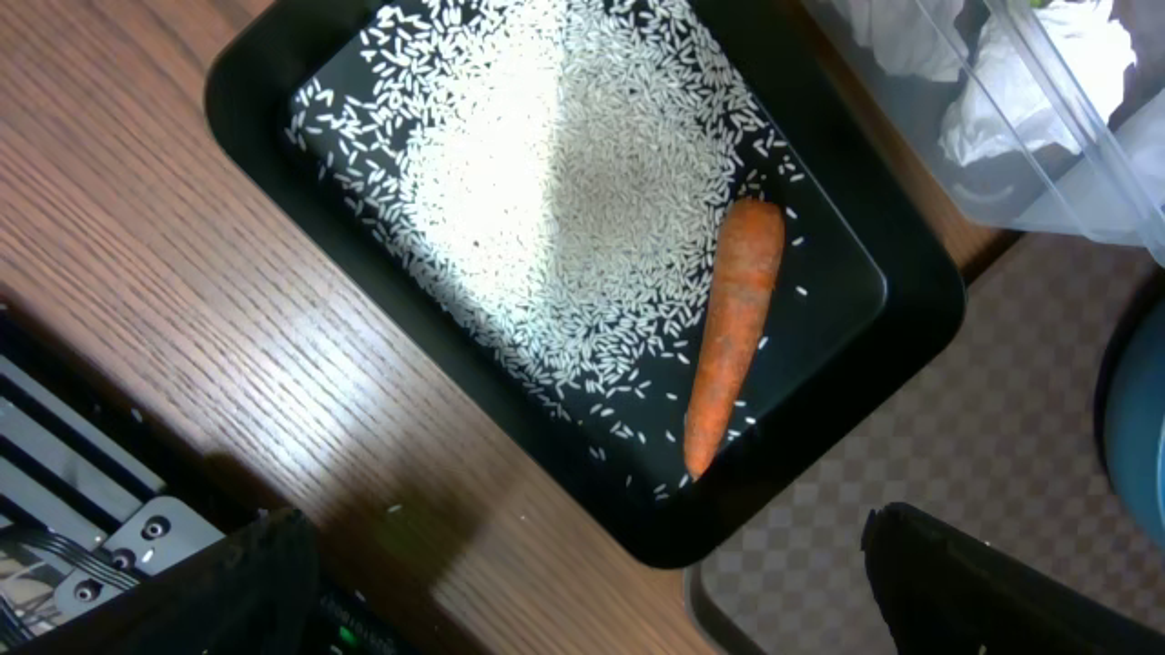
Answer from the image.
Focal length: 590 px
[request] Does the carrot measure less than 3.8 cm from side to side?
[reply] Yes.
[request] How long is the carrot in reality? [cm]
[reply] 12 cm.
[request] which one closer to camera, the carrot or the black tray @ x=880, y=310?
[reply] The carrot is closer to the camera.
